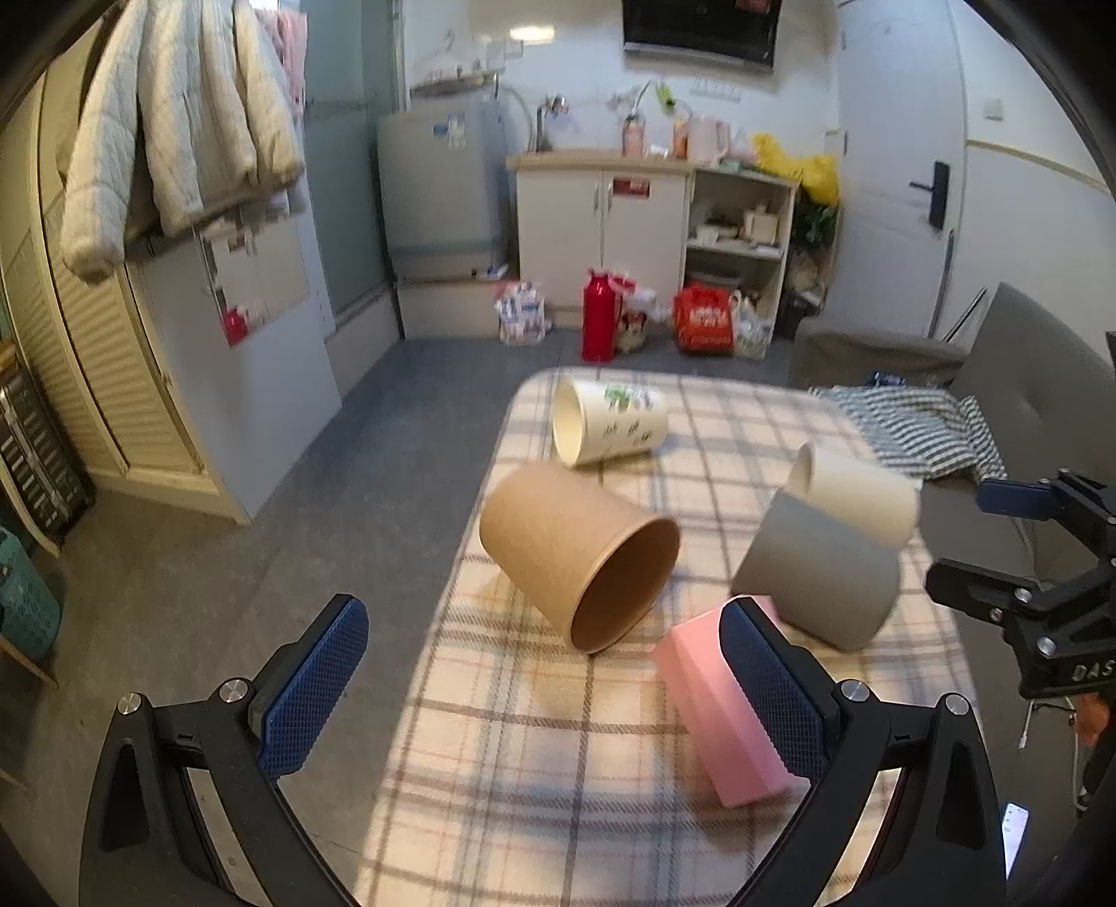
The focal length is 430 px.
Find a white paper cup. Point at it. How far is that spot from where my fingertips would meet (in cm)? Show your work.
Where the fingertips would meet: at (540, 589), depth ~ 13.1 cm
White paper cup: at (598, 420), depth ~ 31.7 cm
Forward = object depth - fingertip depth = 31.7 - 13.1 = 18.6 cm
Right of the fingertips ~ 4.3 cm
Down from the fingertips ~ -7.7 cm
Straight-line distance = sqrt(forward**2 + right**2 + down**2) = sqrt(18.6**2 + 4.3**2 + (-7.7)**2) = 20.6 cm
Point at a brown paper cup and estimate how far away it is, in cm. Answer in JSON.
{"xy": [586, 555], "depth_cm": 19.1}
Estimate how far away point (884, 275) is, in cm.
114.3
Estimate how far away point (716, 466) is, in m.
0.35
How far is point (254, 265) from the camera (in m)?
0.88
